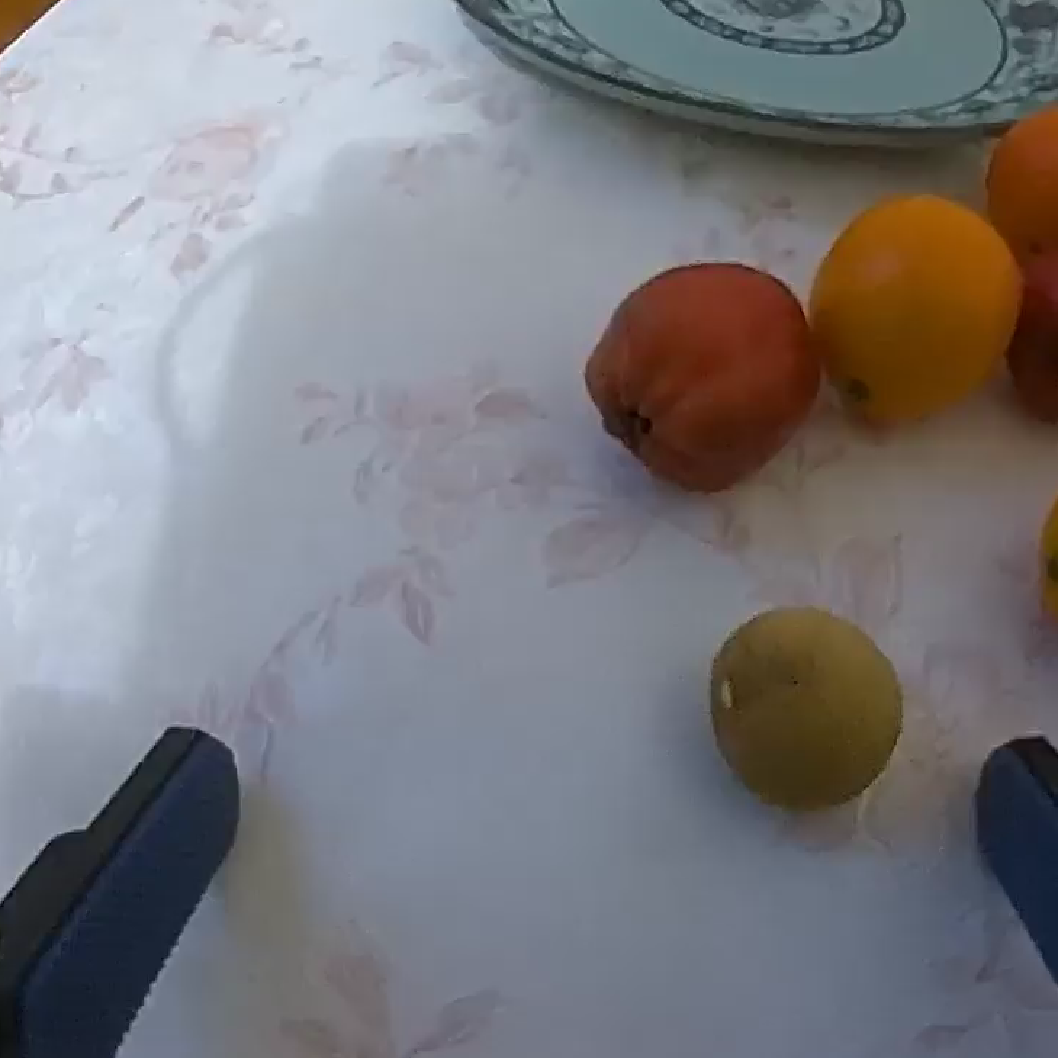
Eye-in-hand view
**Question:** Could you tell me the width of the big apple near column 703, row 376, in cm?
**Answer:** 3.3 cm

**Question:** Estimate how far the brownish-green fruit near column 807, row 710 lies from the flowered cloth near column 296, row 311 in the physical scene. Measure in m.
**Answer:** 0.112 m

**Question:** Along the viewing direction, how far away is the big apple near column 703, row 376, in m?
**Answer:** 0.116 m

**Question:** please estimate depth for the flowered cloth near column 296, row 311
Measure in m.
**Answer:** 0.153 m

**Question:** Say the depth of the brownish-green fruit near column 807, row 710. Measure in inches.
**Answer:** 3.9 in

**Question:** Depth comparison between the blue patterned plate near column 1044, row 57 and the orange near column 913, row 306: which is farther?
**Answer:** The blue patterned plate

